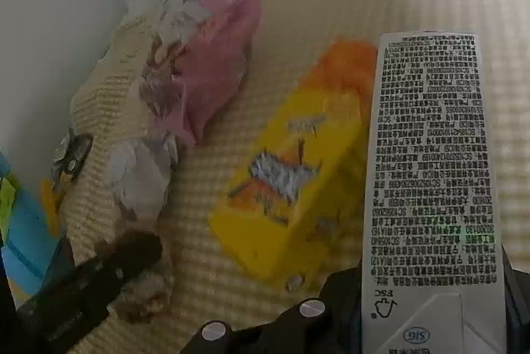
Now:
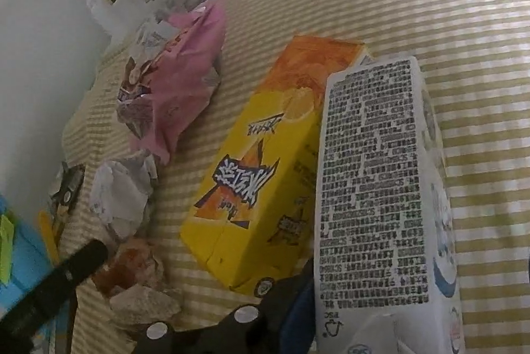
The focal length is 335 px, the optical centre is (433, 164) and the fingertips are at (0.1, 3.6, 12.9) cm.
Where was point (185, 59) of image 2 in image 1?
[218, 45]
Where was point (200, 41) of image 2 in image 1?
[234, 28]
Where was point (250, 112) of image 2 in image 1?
[289, 109]
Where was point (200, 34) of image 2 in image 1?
[235, 21]
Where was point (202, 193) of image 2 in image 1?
[235, 184]
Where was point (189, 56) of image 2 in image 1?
[222, 42]
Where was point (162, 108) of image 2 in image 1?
[193, 93]
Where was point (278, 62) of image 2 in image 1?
[320, 62]
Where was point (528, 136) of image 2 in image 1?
out of view
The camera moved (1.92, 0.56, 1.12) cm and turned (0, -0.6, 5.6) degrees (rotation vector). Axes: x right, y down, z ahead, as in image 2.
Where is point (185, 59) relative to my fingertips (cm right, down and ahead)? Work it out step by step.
In image 1: (218, 45)
Lens distortion: too large to triangulate
Depth ~ 18.1 cm
Right of the camera ~ -17.7 cm
Down from the camera ~ -7.5 cm
From the fingertips = (right, down, depth) - fingertips = (-17.7, -7.5, 18.1) - (0.1, 3.6, 12.9) = (-17.8, -11.1, 5.2) cm
Between the fingers? no
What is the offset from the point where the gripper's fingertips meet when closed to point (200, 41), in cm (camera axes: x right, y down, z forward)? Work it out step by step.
In image 1: (234, 28)
Lens distortion: too large to triangulate
Depth ~ 18.9 cm
Right of the camera ~ -17.0 cm
Down from the camera ~ -9.0 cm
From the fingertips = (right, down, depth) - fingertips = (-17.0, -9.0, 18.9) - (0.1, 3.6, 12.9) = (-17.1, -12.6, 6.0) cm
Between the fingers? no
